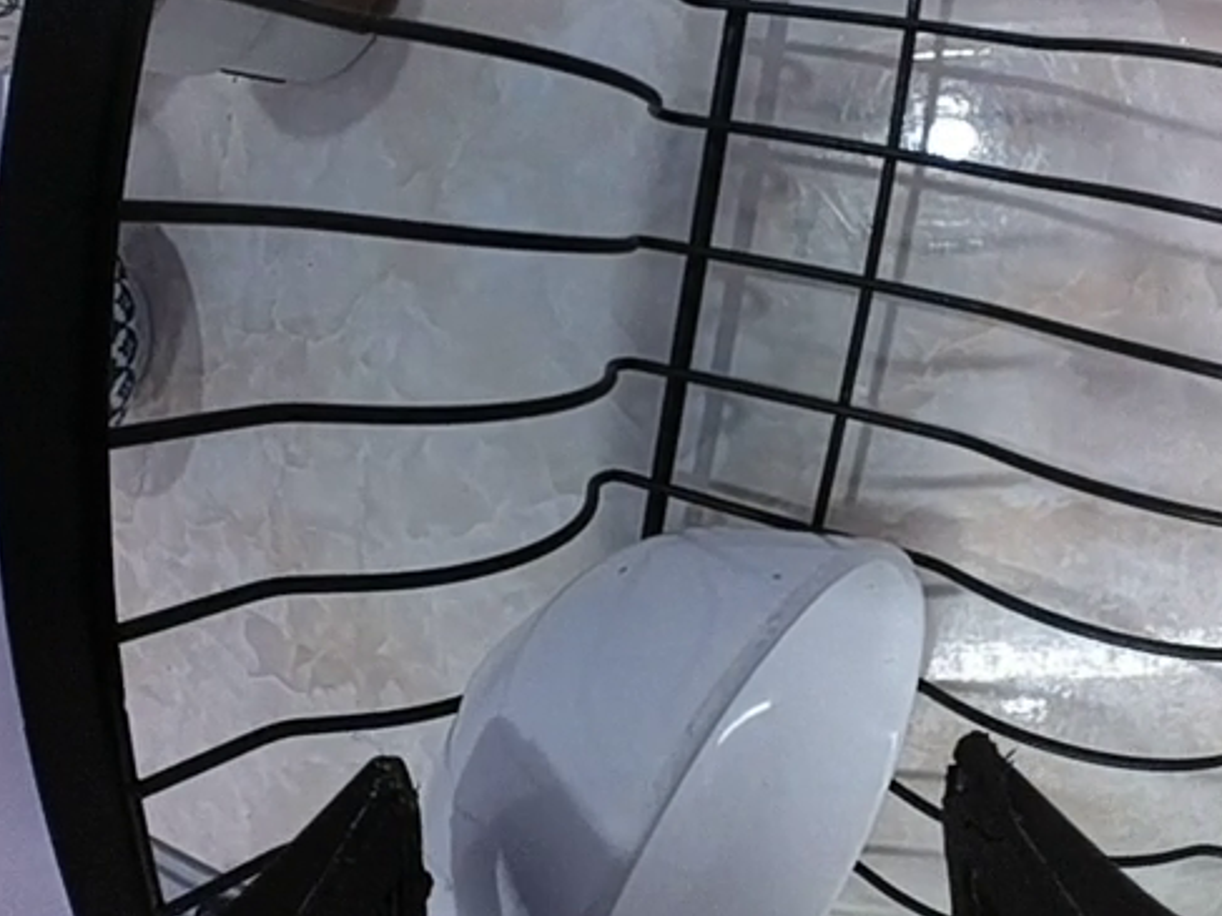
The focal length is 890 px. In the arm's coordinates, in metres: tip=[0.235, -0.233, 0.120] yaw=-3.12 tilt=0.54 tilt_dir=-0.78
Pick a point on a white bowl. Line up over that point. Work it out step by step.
White bowl: at (658, 784)
Going straight down, the gripper lands at: (680, 797)
Error right in the picture ≈ -0.002 m
Error up in the picture ≈ 0.002 m
Picture right, in the arm's axes = (cos(yaw), sin(yaw)) = (cos(-3.12), sin(-3.12)) = (-1.000, -0.022)
Picture up, in the arm's axes = (-sin(yaw), cos(yaw)) = (0.022, -1.000)
Move = error right × picture right + error up × picture up = -0.002 × (-1.000, -0.022) + 0.002 × (0.022, -1.000) = (0.002, -0.002) m
New position = tip + move = (0.235, -0.233) + (0.002, -0.002) = (0.237, -0.235) m
Length of the move = √(0.002² + (-0.002)²) = 0.003 m
Lined up before the move (within 0.02 m)? 0.003 < 0.02, so yes
